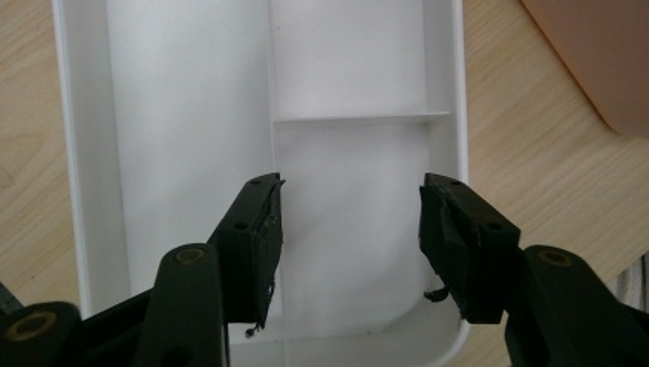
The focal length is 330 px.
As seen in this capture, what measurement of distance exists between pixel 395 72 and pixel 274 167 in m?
0.075

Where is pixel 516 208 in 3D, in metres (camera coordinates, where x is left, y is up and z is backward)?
(-0.098, -0.013, -0.168)

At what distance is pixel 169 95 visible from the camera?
15.6 centimetres

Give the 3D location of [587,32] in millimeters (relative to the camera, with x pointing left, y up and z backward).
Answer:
(-113, 65, -142)

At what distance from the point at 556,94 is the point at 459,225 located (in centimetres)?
13.0

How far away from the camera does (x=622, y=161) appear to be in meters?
0.170

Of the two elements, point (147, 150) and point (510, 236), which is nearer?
point (510, 236)

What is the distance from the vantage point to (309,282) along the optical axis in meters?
0.164

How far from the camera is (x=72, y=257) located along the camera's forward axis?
0.514 feet

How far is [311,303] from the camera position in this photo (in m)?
0.165

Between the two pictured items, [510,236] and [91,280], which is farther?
[91,280]

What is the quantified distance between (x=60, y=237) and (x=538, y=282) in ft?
0.623

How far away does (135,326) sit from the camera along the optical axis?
65 mm

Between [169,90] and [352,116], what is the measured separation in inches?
3.42

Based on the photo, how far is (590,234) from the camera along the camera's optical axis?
17.1 cm

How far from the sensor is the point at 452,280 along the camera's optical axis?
0.082 meters

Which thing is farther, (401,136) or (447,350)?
(401,136)

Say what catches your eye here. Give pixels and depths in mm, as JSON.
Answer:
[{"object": "white divided tray", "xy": [190, 115], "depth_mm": 157}, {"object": "pink box", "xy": [597, 61], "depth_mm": 147}]
